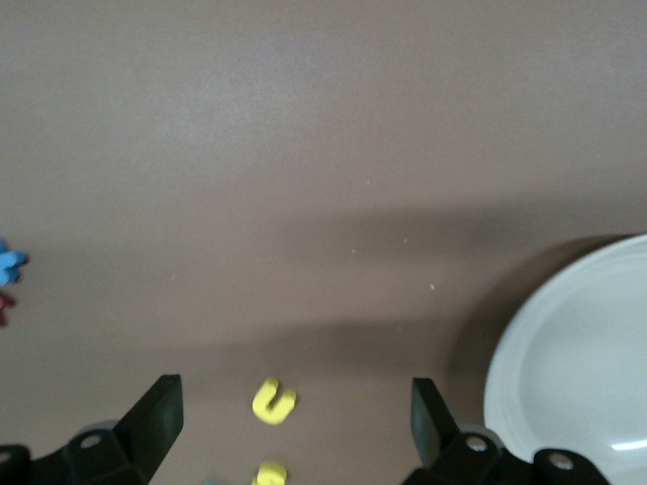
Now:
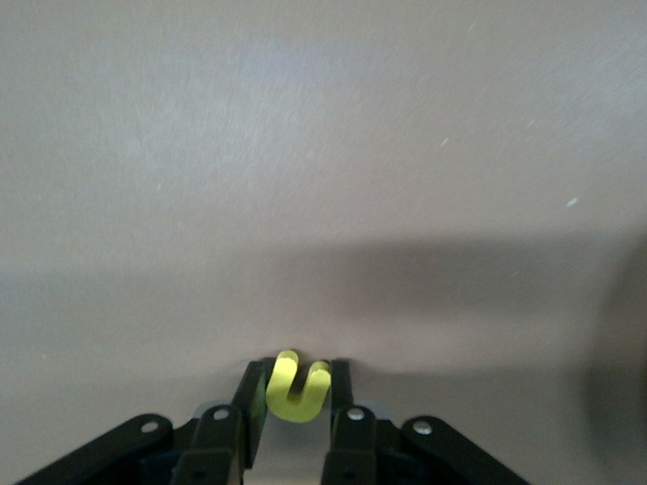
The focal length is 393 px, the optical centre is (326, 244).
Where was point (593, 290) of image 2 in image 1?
[447, 338]
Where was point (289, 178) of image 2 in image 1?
[256, 272]
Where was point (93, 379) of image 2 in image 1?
[134, 396]
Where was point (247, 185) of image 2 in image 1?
[229, 276]
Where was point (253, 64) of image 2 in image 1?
[230, 202]
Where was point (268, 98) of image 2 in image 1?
[241, 223]
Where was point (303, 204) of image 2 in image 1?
[266, 288]
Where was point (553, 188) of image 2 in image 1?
[420, 278]
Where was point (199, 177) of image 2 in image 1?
[198, 271]
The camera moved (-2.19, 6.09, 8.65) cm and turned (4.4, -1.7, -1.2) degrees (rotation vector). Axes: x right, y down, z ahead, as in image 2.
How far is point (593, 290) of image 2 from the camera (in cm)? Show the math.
In image 1: (447, 338)
Lens distortion: small
Corrected for the turn = (447, 338) rotated by (-4.4, 1.7, 1.2) degrees = (460, 374)
Parallax in x = 460 - 593 = -133 px
Pixels from centre = 460 - 326 = 134 px
Depth = (focal length * move right - pixels from centre * move ahead) / parallax = (393 * (-2.19) - 134 * 8.65) / (-133) = (-860.67 - 1159.1) / (-133) = -2019.77 / (-133) = 15.2 cm
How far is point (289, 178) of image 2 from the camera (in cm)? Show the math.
In image 1: (256, 272)
Lens distortion: small
Corrected for the turn = (256, 272) rotated by (-4.4, 1.7, 1.2) degrees = (267, 301)
Parallax in y = 301 - 178 = 123 px
Pixels from centre = 301 - 244 = 57 px
Depth = (focal length * move down - pixels from centre * move ahead) / parallax = (393 * 6.09 - 57 * 8.65) / 123 = (2393.37 - 493.05) / 123 = 1900.32 / 123 = 15.4 cm
